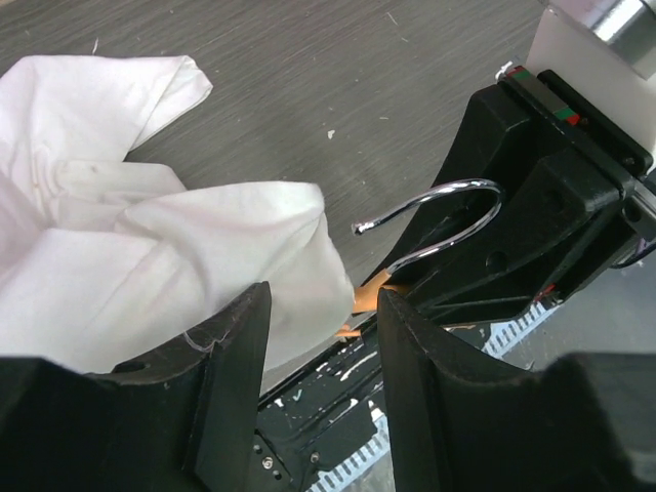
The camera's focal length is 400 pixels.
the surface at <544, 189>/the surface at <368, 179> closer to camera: the surface at <544, 189>
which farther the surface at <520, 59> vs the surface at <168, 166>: the surface at <520, 59>
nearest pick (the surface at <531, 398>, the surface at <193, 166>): the surface at <531, 398>
